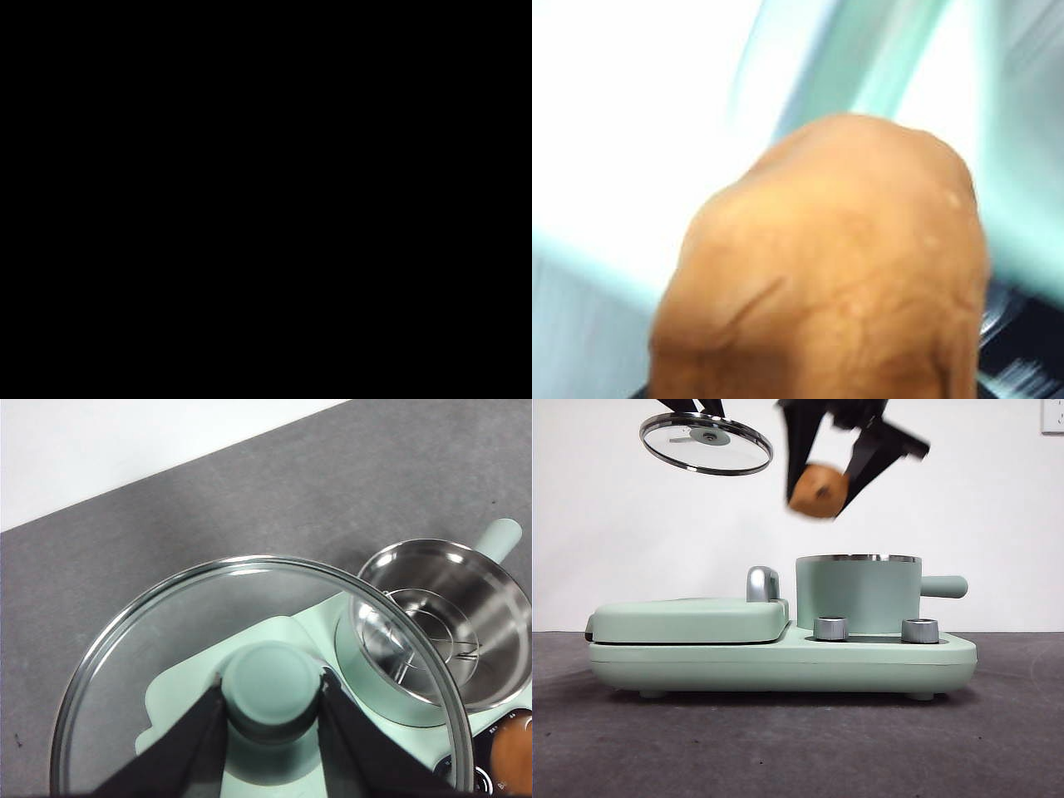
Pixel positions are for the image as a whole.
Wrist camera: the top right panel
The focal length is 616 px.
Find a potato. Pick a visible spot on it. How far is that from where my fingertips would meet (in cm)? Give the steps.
Where the fingertips would meet: pixel (808, 371), depth ≈ 12.3 cm
Potato: pixel (822, 350), depth ≈ 7.8 cm
Ahead = object depth - fingertip depth = 7.8 - 12.3 = -4.5 cm
Right of the fingertips ≈ 0.1 cm
Down from the fingertips ≈ -1.4 cm
Straight-line distance = sqrt(ahead^2 + right^2 + down^2) = sqrt((-4.5)^2 + 0.1^2 + (-1.4)^2) = 4.7 cm
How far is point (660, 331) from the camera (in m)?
0.08
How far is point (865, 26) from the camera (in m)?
0.21
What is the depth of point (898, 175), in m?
0.08
